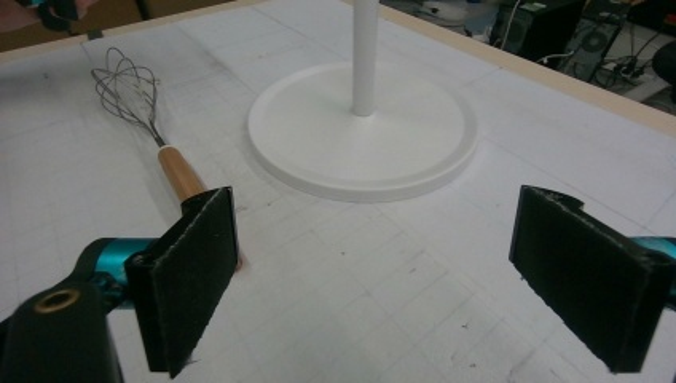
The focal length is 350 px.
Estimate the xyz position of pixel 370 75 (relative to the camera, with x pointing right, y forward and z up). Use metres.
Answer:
(0.028, 0.288, 0.096)

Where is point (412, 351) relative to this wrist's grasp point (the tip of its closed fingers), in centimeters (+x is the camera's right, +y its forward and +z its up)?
(2.9, 6.5, -7.6)

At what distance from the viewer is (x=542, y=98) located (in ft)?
1.152

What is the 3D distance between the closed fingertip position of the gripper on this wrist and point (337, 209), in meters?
0.135

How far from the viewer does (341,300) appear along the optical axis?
19.8 cm

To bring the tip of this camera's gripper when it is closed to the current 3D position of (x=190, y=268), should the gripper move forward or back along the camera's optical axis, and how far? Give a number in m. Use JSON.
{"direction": "back", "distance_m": 0.036}

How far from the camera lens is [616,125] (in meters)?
0.315

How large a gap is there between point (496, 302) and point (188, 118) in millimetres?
301

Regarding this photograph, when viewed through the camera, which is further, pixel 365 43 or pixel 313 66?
pixel 313 66

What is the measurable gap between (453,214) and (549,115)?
172mm

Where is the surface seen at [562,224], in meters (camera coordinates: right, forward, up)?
(0.052, 0.079, -0.008)

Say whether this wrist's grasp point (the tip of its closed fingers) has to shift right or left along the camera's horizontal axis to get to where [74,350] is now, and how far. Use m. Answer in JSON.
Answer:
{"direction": "left", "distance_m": 0.046}

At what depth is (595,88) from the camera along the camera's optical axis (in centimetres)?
37.6

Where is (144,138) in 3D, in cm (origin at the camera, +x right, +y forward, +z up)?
(-17.5, 31.1, 4.8)

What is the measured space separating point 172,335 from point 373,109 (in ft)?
0.898

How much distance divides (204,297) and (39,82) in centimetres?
46.0

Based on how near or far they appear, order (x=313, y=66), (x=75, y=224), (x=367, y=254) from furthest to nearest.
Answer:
(x=313, y=66) > (x=75, y=224) > (x=367, y=254)

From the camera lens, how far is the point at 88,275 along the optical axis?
70 mm

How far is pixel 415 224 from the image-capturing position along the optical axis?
0.777 feet

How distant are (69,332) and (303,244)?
0.176m

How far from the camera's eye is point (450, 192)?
0.257m

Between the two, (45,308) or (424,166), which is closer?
(45,308)

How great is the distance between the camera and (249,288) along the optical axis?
20.4 centimetres

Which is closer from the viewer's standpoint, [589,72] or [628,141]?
[628,141]

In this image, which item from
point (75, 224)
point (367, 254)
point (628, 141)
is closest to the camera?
point (367, 254)

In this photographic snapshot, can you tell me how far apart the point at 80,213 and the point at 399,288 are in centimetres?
23.0

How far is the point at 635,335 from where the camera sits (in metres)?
0.063
